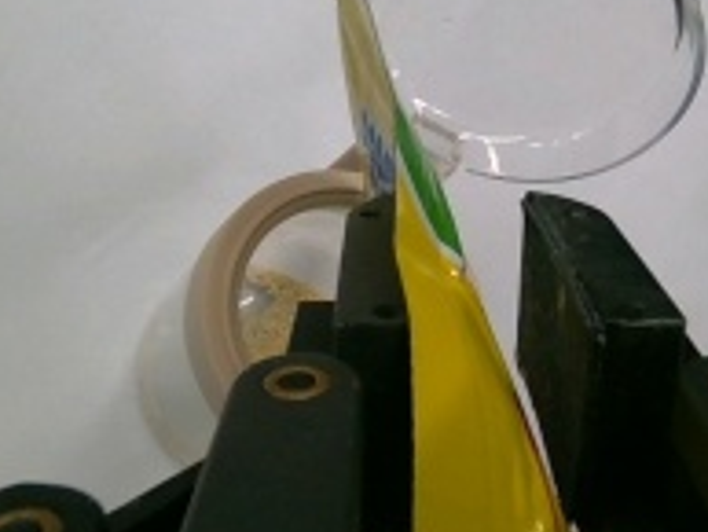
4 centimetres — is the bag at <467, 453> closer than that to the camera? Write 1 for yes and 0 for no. 0
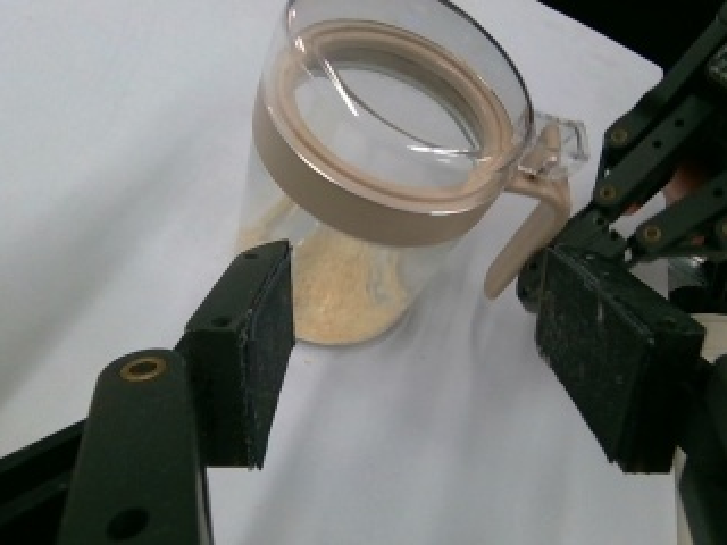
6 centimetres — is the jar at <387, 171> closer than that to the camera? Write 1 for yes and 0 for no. 0
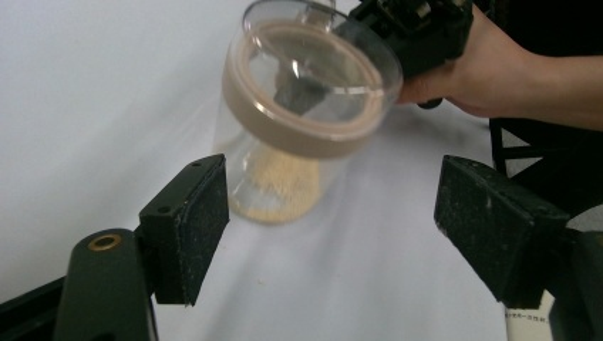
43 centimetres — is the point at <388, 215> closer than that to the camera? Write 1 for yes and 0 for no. 1
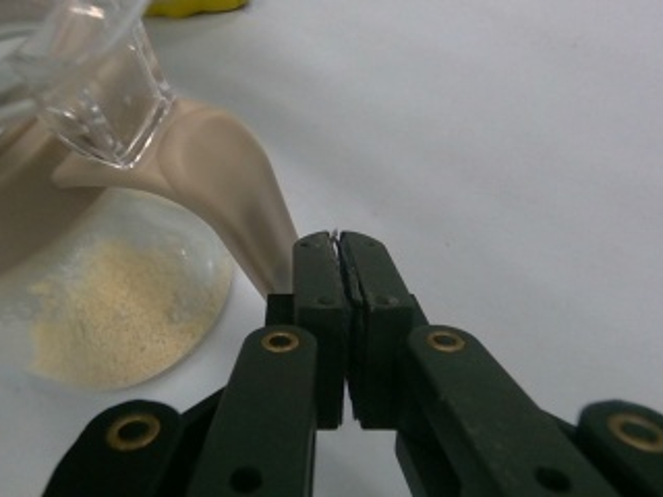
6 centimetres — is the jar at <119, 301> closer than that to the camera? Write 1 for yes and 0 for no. 0
